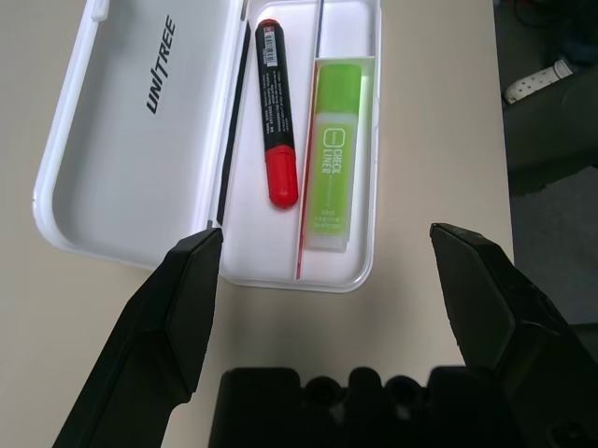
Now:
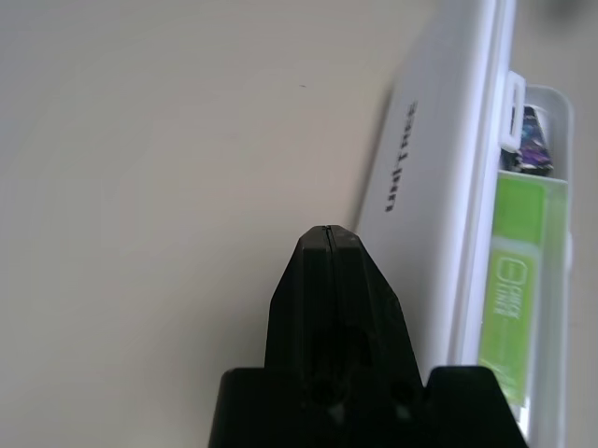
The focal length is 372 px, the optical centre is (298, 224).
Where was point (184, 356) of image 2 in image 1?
[89, 263]
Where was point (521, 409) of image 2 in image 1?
[347, 239]
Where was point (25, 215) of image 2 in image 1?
out of view
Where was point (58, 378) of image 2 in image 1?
out of view
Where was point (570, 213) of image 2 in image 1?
[385, 84]
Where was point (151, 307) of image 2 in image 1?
hidden
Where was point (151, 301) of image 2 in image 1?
hidden
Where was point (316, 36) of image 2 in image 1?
out of view
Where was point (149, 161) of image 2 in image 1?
[27, 111]
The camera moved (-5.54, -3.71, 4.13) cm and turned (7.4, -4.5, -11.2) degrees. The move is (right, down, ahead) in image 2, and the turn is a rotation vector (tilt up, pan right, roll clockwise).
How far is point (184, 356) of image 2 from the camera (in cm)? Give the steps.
Same point in image 1: (89, 263)
Lens distortion: small
Corrected for the turn = (89, 263) rotated by (-7.4, 4.5, 11.2) degrees = (115, 272)
Parallax in y = 272 - 356 = -84 px
Pixels from centre = 272 - 224 = 48 px
Depth = (focal length * move down - pixels from centre * move ahead) / parallax = (372 * (-3.71) - 48 * 4.13) / (-84) = (-1380.12 - 198.24) / (-84) = -1578.36 / (-84) = 18.8 cm
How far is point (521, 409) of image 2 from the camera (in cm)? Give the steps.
Same point in image 1: (347, 239)
Lens distortion: small
Corrected for the turn = (347, 239) rotated by (-7.4, 4.5, 11.2) degrees = (369, 300)
Parallax in x = 369 - 521 = -152 px
Pixels from centre = 369 - 298 = 71 px
Depth = (focal length * move right - pixels from centre * move ahead) / parallax = (372 * (-5.54) - 71 * 4.13) / (-152) = (-2060.88 - 293.23) / (-152) = -2354.11 / (-152) = 15.5 cm
